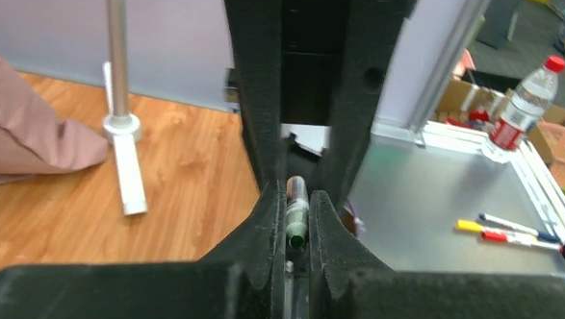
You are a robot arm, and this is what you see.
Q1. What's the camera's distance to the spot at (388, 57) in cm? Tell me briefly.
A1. Somewhere near 14.9 centimeters.

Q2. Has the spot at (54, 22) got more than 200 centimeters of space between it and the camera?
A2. No

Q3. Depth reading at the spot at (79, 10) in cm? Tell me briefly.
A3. Its depth is about 75.3 centimeters.

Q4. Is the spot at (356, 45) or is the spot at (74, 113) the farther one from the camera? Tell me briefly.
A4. My answer is the spot at (74, 113).

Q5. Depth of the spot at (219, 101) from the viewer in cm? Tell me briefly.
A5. About 86.0 centimeters from the camera.

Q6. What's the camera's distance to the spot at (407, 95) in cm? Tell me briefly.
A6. It's 79.9 centimeters away.

